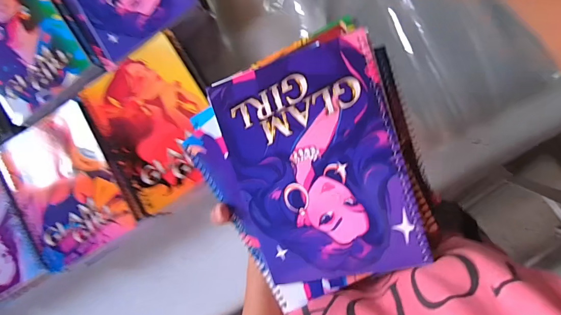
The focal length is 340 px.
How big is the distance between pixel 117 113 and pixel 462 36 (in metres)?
0.482

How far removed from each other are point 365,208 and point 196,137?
0.175 metres

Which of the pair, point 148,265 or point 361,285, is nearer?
point 361,285

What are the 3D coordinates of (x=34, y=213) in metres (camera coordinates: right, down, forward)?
(-0.347, 0.079, 0.483)

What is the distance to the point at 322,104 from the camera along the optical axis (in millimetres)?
287

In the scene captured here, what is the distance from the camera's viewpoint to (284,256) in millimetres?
324

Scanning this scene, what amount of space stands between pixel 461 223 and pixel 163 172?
1.601ft

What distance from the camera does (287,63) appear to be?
0.292m

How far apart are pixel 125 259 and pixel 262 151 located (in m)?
0.383

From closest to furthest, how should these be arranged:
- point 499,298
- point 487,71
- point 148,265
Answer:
point 499,298, point 487,71, point 148,265

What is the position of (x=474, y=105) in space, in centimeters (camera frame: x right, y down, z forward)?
(26.2, -7.0, 46.3)

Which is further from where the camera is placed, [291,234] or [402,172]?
[291,234]

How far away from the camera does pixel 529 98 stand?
0.432m

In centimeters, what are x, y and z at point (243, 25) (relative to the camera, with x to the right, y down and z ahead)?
(-5.5, -19.4, 50.3)

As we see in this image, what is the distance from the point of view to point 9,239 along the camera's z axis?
490 millimetres

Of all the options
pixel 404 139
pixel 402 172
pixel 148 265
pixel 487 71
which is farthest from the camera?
pixel 148 265

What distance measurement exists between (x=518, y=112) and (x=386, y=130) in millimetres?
280

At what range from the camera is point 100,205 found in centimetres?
47.2

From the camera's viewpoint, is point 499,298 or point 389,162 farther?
point 389,162

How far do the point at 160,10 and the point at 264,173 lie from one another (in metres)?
0.301

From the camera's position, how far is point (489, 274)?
244mm

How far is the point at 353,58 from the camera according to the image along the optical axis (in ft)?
0.915

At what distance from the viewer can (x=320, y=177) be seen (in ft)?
0.976
